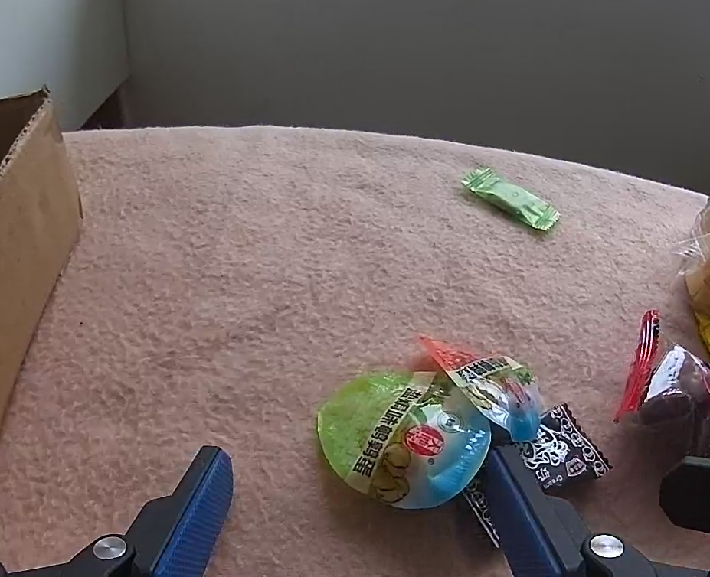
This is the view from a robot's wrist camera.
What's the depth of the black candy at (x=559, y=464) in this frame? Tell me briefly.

About 12.2 centimeters from the camera.

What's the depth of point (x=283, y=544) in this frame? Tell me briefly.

About 11.0 centimeters from the camera.

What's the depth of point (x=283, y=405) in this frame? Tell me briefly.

About 13.9 centimeters from the camera.

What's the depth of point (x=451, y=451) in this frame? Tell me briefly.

About 11.2 centimeters from the camera.

